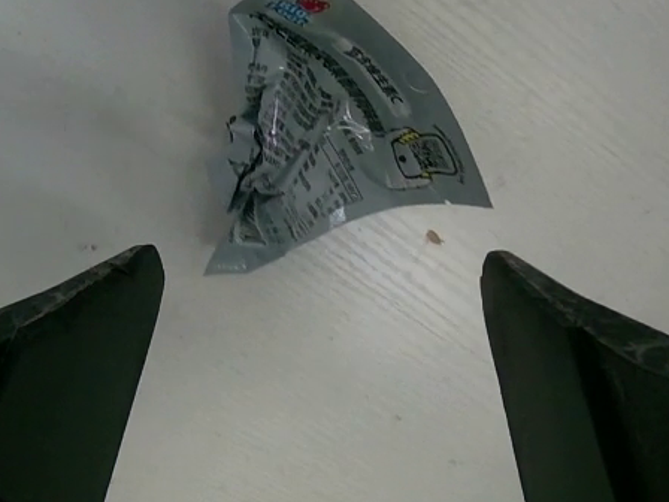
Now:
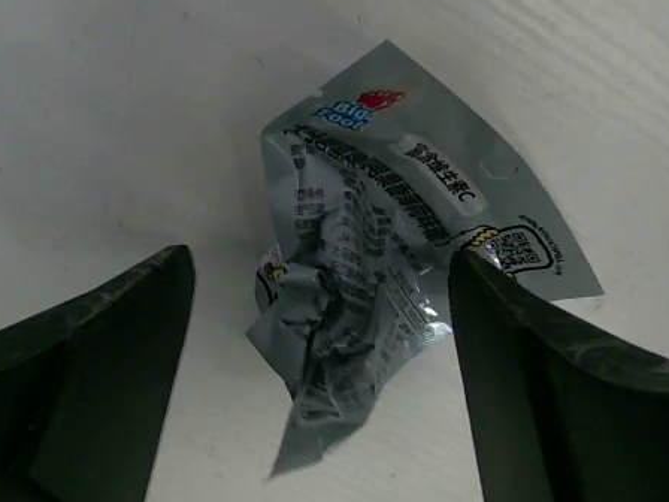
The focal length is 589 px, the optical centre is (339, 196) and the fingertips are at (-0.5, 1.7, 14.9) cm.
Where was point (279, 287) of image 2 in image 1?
[235, 134]
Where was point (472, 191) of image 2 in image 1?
[400, 97]
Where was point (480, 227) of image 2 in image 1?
[405, 129]
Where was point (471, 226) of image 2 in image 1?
[399, 126]
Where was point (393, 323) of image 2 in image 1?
[331, 190]
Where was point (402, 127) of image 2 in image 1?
[336, 31]
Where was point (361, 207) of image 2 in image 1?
[303, 88]
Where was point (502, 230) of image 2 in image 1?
[422, 135]
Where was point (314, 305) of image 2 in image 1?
[250, 153]
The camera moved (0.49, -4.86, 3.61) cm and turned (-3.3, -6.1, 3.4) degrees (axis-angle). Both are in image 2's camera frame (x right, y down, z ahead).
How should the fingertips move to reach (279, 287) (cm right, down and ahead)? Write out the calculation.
Same point in image 1: (235, 134)
Lens distortion: small
Without the rotation = (235, 134) rotated by (3.3, 6.1, -3.4) degrees = (294, 105)
Shift in y = 105 - 287 = -182 px
Pixels from centre = 105 - 196 = -91 px
Depth = (focal length * move down - pixels from centre * move ahead) / shift = (589 * (-4.86) - (-91) * 3.61) / (-182) = (-2862.54 - (-328.51)) / (-182) = -2534.03 / (-182) = 13.9 cm
Right of the camera = (x - centre x) * depth / focal length = (279 - 339) * 13.9 / 589 = -1.4 cm
Down from the camera = (y - centre y) * depth / focal length = (287 - 196) * 13.9 / 589 = 2.1 cm
Offset = (right, down, depth) - fingertips = (-1.4, 2.1, 13.9) - (-0.5, 1.7, 14.9) = (-0.9, 0.4, -1.0) cm
Between the fingers? yes
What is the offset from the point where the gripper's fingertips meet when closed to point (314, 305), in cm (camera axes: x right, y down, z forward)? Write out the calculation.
Same point in image 1: (250, 153)
Lens distortion: small
Without the rotation = (250, 153) rotated by (3.3, 6.1, -3.4) degrees = (310, 123)
Shift in y = 123 - 305 = -182 px
Pixels from centre = 123 - 196 = -73 px
Depth = (focal length * move down - pixels from centre * move ahead) / shift = (589 * (-4.86) - (-73) * 3.61) / (-182) = (-2862.54 - (-263.53)) / (-182) = -2599.01 / (-182) = 14.3 cm
Right of the camera = (x - centre x) * depth / focal length = (314 - 339) * 14.3 / 589 = -0.6 cm
Down from the camera = (y - centre y) * depth / focal length = (305 - 196) * 14.3 / 589 = 2.6 cm
Offset = (right, down, depth) - fingertips = (-0.6, 2.6, 14.3) - (-0.5, 1.7, 14.9) = (-0.1, 0.9, -0.6) cm
Between the fingers? yes
